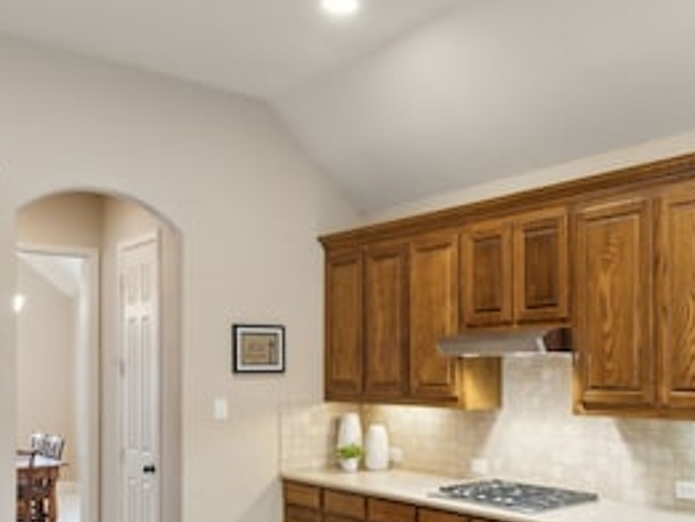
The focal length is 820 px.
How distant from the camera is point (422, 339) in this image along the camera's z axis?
179 inches

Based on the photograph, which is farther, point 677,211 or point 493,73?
point 493,73

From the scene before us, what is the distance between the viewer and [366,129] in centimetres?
491

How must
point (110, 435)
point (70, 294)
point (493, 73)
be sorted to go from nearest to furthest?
point (493, 73)
point (110, 435)
point (70, 294)

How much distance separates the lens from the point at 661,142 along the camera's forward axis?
3.72m

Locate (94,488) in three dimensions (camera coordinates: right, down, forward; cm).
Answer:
(-175, 163, 598)

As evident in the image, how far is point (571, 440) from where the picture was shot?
4004mm

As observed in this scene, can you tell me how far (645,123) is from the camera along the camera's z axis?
146 inches

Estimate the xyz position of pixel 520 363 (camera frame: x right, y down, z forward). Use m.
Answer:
(0.96, 0.56, 4.35)

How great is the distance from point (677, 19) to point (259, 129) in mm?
2761

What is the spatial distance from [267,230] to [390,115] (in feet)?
3.58

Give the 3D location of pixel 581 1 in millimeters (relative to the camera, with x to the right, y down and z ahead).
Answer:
(980, -1058, 3406)

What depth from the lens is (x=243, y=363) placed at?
198 inches

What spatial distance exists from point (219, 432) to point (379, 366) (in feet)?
3.33

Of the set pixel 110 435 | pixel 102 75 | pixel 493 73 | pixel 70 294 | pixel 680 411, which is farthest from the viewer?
pixel 70 294

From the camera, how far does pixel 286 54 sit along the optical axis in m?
4.55

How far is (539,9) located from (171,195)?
235 centimetres

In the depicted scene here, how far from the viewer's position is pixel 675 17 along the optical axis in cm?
319

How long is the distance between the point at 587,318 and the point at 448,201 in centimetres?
154

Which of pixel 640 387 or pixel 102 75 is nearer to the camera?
pixel 640 387

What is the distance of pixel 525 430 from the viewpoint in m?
4.28

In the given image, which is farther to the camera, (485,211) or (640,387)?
(485,211)

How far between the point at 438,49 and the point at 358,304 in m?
1.64
